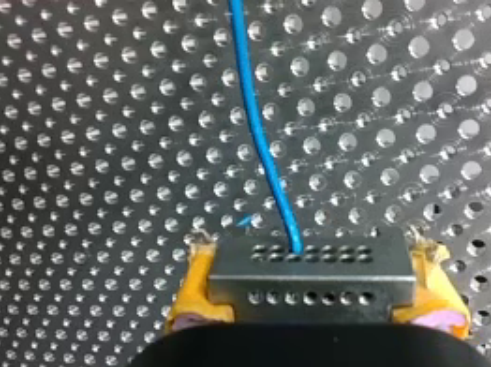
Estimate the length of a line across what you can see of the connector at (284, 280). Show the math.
Physical size ~ 4.4 cm
Opposite edges: (207, 285), (412, 272)
Size in pixels = sqrt((412 - 207)**2 + (285 - 272)**2) = 205 px
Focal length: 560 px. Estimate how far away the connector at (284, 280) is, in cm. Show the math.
Depth = focal length * physical size / size in pixels = 560 * 4.4 / 205 = 12.0 cm
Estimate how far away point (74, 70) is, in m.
0.333
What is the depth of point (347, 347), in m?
0.084
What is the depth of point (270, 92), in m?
0.294
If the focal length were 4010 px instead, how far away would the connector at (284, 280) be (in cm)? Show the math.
Depth = focal length * physical size / size in pixels = 4010 * 4.4 / 205 = 86.1 cm
